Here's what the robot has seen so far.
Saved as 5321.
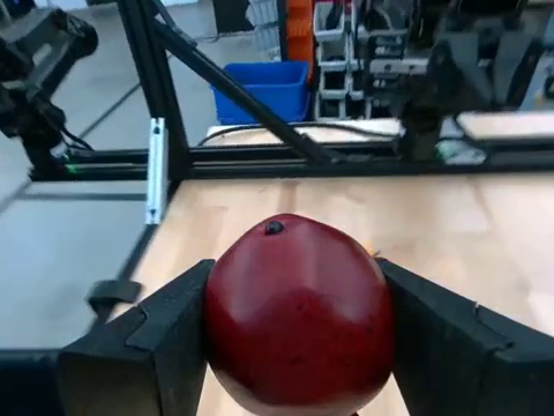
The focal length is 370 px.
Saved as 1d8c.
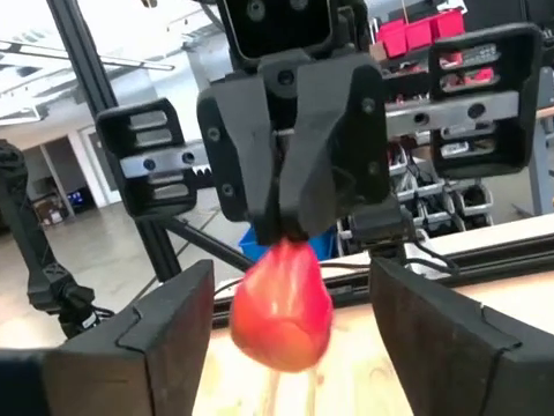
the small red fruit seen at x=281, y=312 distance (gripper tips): 2.9cm
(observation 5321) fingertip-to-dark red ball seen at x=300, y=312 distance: 3.6cm
